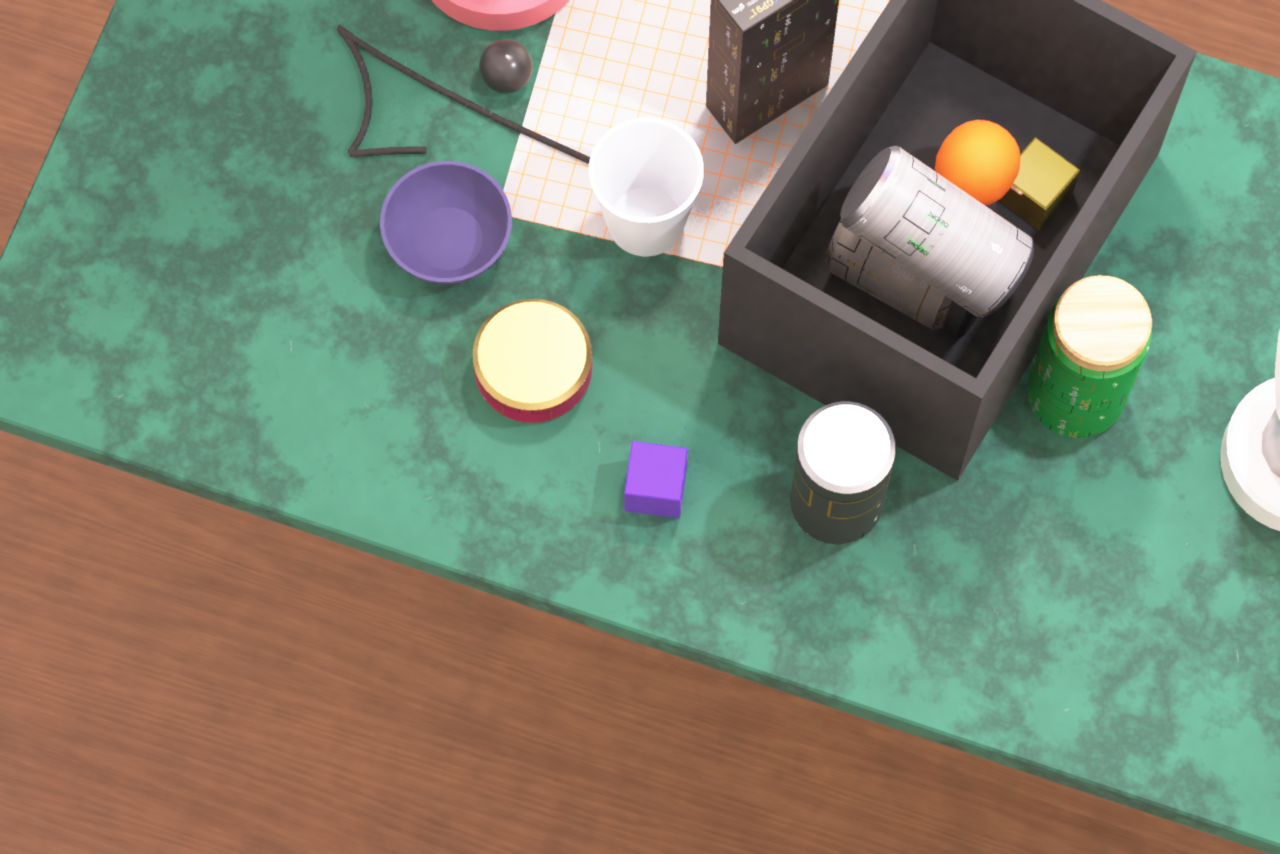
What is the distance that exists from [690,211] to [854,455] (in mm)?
246

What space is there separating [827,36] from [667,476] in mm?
342

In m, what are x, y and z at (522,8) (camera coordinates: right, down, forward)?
(-0.087, -0.310, 2.343)

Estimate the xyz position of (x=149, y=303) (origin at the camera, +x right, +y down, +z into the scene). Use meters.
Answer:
(-0.357, -0.090, 2.299)

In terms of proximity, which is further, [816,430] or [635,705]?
[635,705]

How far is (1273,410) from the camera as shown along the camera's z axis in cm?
223.4

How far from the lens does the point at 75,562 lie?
3022 mm

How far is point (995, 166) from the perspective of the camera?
7.274 feet

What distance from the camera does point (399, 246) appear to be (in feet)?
7.538

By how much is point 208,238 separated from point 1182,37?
4.176ft

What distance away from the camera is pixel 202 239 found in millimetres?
2316

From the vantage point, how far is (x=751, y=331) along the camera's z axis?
2227mm

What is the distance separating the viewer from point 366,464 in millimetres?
2257

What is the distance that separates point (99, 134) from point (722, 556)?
0.564m

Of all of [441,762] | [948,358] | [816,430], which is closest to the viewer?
[816,430]

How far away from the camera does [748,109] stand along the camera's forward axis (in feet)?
7.537

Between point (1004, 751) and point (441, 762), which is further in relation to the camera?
point (441, 762)
